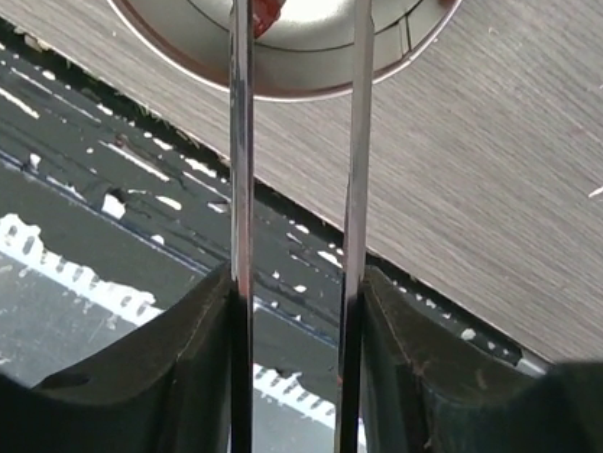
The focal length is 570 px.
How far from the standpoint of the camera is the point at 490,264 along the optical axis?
304mm

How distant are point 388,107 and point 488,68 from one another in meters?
0.047

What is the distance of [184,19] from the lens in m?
0.241

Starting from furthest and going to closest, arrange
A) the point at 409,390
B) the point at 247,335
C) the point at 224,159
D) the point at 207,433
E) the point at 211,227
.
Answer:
the point at 211,227 → the point at 224,159 → the point at 247,335 → the point at 207,433 → the point at 409,390

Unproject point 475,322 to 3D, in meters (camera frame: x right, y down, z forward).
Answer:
(0.100, 0.055, 0.329)

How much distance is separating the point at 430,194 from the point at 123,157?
6.27 inches

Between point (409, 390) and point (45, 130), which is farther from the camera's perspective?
point (45, 130)

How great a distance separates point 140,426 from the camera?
0.057 meters

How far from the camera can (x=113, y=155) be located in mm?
296

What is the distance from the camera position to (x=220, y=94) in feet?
0.884

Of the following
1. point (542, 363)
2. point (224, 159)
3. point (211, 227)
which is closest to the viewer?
point (224, 159)

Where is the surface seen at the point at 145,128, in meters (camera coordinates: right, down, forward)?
(-0.079, -0.050, 0.287)

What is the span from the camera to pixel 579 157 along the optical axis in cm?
26.4

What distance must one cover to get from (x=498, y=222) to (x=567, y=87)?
75mm

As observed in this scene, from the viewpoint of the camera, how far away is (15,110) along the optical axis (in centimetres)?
28.8

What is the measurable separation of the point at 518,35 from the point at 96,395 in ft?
0.756

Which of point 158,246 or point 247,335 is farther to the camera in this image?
point 158,246

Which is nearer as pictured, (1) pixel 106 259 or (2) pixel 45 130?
(2) pixel 45 130

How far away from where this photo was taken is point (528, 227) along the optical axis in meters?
0.289

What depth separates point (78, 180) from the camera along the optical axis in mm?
307

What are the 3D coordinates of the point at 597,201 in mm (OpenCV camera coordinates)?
(145, -12, 276)

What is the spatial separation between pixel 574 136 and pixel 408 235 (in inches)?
3.68

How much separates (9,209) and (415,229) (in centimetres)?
22.7
